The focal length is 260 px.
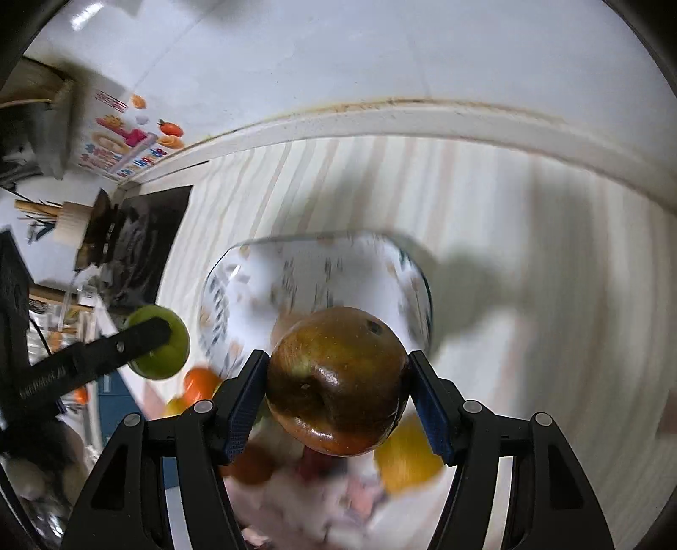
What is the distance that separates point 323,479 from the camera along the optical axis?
8.34 inches

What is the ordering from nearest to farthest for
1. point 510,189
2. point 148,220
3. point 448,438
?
point 448,438, point 510,189, point 148,220

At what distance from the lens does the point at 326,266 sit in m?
0.24

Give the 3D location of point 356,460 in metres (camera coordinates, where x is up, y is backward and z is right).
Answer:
(-0.160, -0.203, 0.018)

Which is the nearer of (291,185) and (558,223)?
(558,223)

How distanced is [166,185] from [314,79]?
50.9cm

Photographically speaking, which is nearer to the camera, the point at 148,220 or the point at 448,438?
the point at 448,438

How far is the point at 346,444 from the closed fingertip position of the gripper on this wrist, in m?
0.05

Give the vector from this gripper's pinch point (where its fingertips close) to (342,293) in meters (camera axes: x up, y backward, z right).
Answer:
(0.031, -0.106, 0.004)

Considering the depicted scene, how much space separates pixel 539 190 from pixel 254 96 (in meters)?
0.33

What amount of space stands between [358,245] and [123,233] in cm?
65.1

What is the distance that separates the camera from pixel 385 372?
0.282ft

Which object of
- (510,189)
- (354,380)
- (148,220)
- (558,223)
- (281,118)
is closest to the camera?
(354,380)

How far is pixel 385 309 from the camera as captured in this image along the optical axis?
21.5cm

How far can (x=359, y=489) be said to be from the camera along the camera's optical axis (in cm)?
19.4

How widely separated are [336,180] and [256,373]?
239 millimetres

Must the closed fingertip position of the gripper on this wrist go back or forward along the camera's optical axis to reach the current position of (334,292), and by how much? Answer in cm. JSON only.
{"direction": "forward", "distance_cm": 11.0}

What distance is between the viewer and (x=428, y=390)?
0.262 feet

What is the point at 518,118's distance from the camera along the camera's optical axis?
153 mm

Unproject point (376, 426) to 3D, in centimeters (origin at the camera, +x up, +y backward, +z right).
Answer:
(-5.0, -8.5, 1.4)

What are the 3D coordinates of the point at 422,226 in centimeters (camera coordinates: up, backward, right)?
(5.5, -22.2, 7.7)

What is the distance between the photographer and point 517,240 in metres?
0.18

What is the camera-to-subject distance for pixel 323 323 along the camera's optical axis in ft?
0.31

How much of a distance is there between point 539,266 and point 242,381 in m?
0.22

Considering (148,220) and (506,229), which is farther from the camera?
(148,220)

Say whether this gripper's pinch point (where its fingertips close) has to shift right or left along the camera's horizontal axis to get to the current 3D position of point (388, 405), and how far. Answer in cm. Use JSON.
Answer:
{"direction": "right", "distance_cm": 1.7}

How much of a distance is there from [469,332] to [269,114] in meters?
0.34
